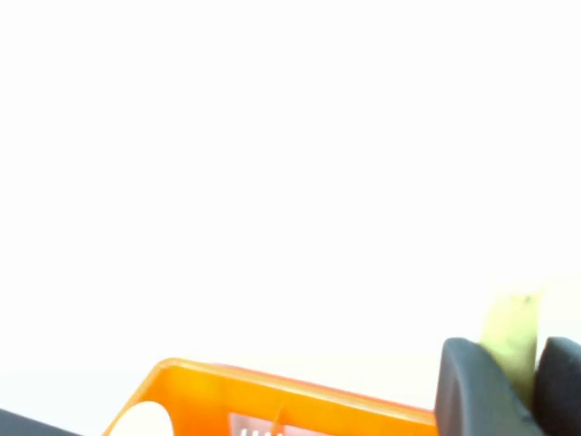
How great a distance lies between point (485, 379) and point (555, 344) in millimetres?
25

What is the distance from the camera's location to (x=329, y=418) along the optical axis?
0.28 meters

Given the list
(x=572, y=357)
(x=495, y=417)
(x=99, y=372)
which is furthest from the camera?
(x=99, y=372)

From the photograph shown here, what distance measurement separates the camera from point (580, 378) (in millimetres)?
101

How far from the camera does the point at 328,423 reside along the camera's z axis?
286mm

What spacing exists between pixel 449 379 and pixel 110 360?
38.4cm

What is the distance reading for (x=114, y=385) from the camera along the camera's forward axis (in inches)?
17.13

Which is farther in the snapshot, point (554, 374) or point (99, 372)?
point (99, 372)

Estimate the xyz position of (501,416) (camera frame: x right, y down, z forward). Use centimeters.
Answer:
(3.2, 3.0, 8.5)

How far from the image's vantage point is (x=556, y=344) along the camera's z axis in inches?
4.39

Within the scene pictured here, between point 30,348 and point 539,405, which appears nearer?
point 539,405

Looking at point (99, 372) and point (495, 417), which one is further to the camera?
point (99, 372)

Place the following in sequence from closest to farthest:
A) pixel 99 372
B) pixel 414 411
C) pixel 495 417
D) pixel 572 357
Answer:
pixel 495 417, pixel 572 357, pixel 414 411, pixel 99 372

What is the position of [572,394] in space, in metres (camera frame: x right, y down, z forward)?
(0.052, 0.032, 0.103)

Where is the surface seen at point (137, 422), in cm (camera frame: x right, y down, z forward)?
(-6.7, 8.9, 24.3)

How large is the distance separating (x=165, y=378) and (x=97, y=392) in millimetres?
161

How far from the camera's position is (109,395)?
0.43 meters

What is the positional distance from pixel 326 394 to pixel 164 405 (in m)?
0.09

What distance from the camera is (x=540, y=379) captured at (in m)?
0.12

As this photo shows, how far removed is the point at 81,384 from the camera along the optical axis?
442mm

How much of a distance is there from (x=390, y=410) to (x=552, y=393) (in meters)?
0.17

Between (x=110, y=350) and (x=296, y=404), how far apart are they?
0.693 ft

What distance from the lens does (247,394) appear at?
29.8 centimetres
